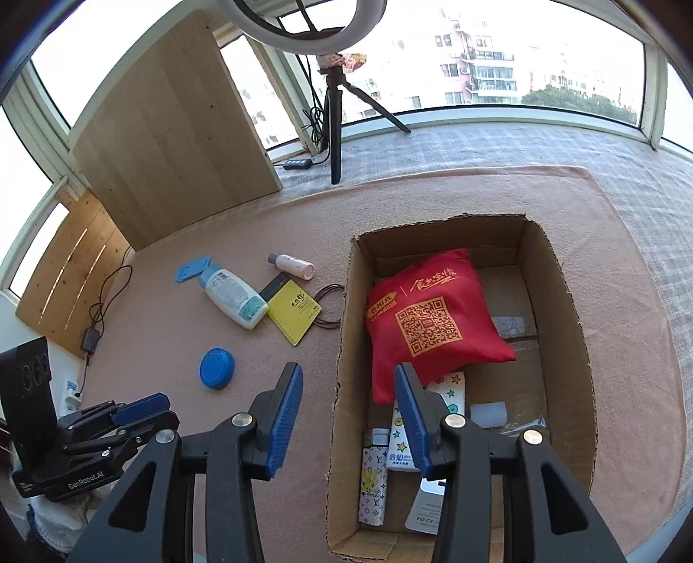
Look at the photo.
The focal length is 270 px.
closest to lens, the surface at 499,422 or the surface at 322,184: The surface at 499,422.
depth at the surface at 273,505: 19.1 centimeters.
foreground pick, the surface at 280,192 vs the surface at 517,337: The surface at 517,337.
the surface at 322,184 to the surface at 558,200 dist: 36.3 centimeters.
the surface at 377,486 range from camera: 16.1 centimeters.
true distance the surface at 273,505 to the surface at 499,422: 21.4 centimeters.
